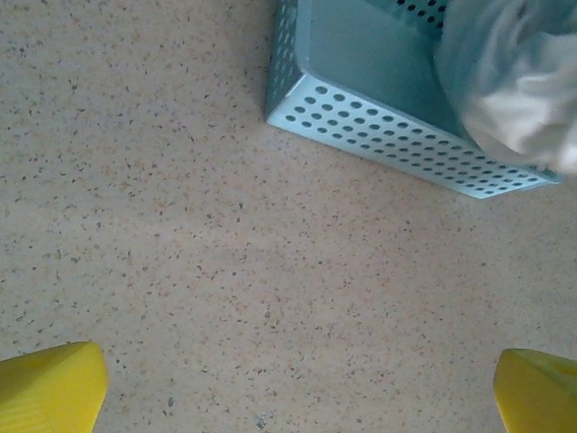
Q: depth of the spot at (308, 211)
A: 12.9 inches, roughly.
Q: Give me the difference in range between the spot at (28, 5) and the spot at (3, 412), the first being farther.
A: Something like 8.0 inches.
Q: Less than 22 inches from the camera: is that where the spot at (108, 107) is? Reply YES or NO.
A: YES.
